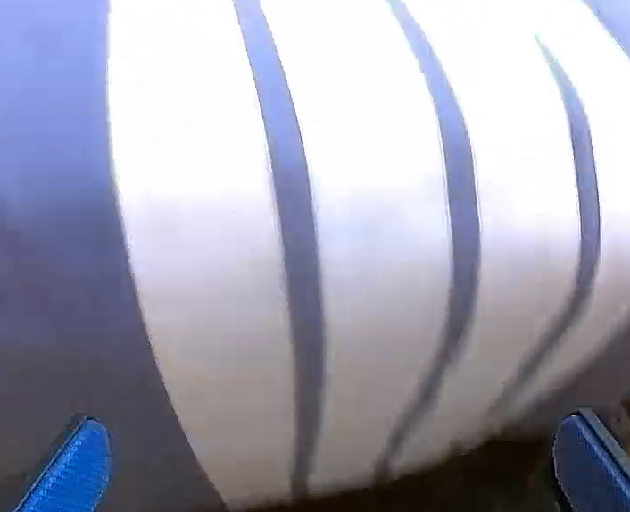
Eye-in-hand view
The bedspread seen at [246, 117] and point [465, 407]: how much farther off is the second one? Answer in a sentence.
Seen from the camera, point [465, 407] lies further off than the bedspread seen at [246, 117] by about 11.2 cm.
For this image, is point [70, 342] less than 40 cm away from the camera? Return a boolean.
True
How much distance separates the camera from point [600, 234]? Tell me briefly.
The camera is separated from point [600, 234] by 18.1 cm.
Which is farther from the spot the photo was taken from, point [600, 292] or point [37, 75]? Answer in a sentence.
Of point [600, 292] and point [37, 75], the camera is farther from point [600, 292].
